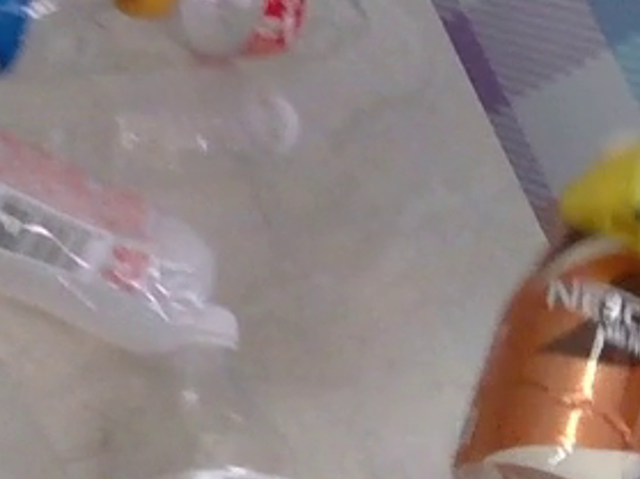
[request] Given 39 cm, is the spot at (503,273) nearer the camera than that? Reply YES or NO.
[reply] NO
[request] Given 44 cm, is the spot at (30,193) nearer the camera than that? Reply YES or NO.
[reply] YES
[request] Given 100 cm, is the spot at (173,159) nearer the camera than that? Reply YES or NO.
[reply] YES
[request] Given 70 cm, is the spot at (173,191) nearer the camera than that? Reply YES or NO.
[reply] YES
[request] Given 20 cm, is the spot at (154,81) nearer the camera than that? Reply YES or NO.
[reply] NO
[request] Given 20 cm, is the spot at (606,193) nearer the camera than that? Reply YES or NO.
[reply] NO
